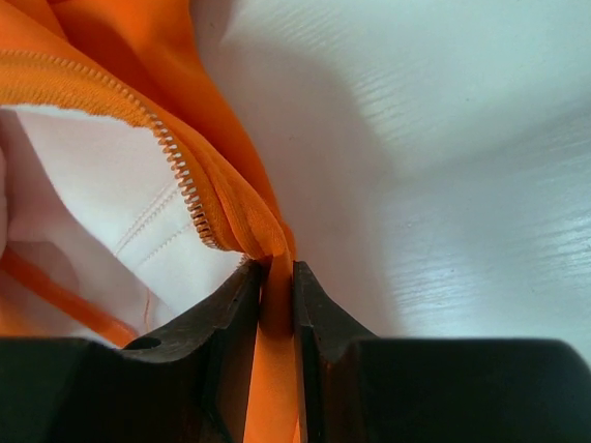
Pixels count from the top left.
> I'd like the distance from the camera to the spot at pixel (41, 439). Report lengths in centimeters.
about 2.9 cm
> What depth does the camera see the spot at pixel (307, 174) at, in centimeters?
about 20.7 cm
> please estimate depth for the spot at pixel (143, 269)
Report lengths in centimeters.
about 18.9 cm
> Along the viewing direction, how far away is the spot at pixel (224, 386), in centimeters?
about 7.4 cm
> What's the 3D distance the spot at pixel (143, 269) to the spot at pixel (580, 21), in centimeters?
about 20.6 cm
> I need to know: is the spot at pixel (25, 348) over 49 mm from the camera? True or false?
false
